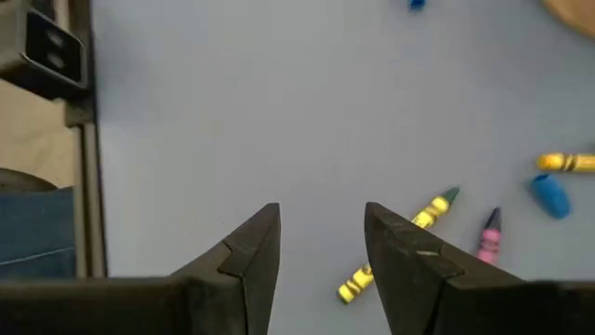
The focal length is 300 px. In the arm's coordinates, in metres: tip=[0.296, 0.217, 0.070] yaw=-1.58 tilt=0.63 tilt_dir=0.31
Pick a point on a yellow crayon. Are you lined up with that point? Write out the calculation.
Yellow crayon: pixel (426, 218)
Spot straight below the gripper: (342, 225)
Offset right in the image ~ 0.046 m
Offset up in the image ~ 0.003 m
Image right, in the arm's axes = (cos(yaw), sin(yaw)) = (cos(-1.58), sin(-1.58)) = (-0.009, -1.000)
Image up, in the arm's axes = (-sin(yaw), cos(yaw)) = (1.000, -0.009)
Move = offset right * image right + offset up * image up = 0.046 * (-0.009, -1.000) + 0.003 * (1.000, -0.009) = (0.003, -0.046) m
Target = tip + move = (0.296, 0.217) + (0.003, -0.046) = (0.299, 0.171) m
Length of the move = sqrt(0.003**2 + (-0.046)**2) = 0.046 m
Lined up (within 0.02 m)? 0.046 >= 0.02, so no
